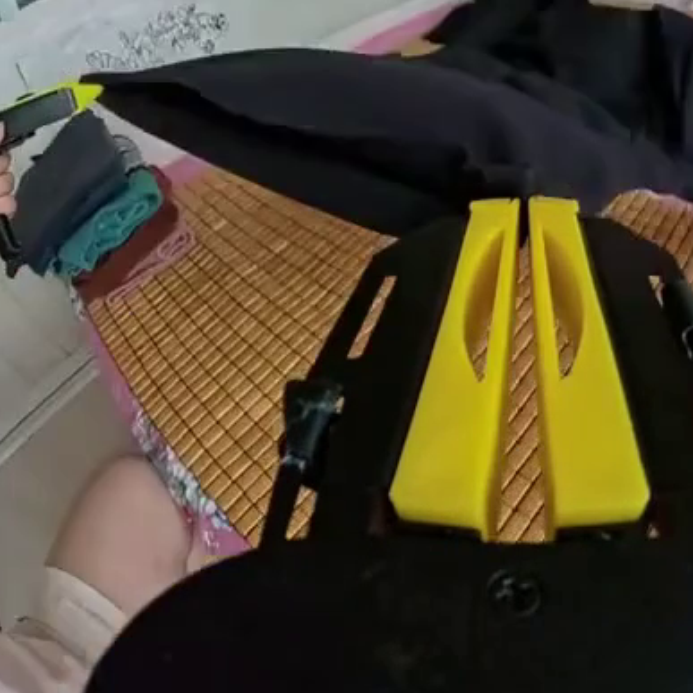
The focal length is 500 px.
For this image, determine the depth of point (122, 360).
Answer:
~0.774 metres
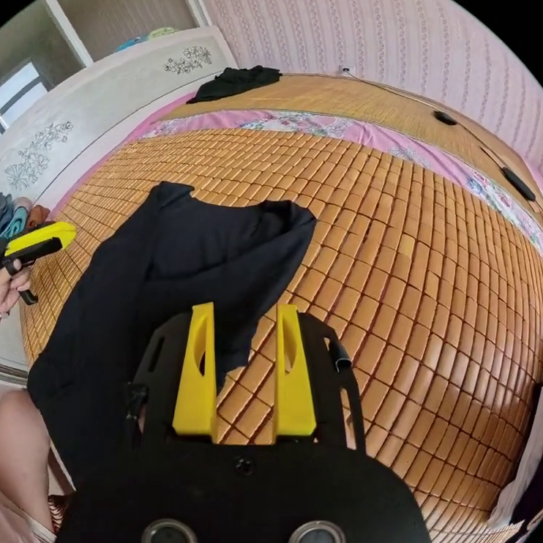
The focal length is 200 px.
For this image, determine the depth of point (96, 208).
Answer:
~0.392 metres
